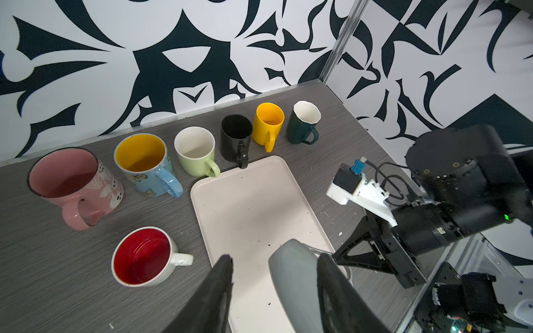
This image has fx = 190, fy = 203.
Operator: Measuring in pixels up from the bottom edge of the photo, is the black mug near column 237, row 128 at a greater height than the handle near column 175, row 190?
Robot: yes
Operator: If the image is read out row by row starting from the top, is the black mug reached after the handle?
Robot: no
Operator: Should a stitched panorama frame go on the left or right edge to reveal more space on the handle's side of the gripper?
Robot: left
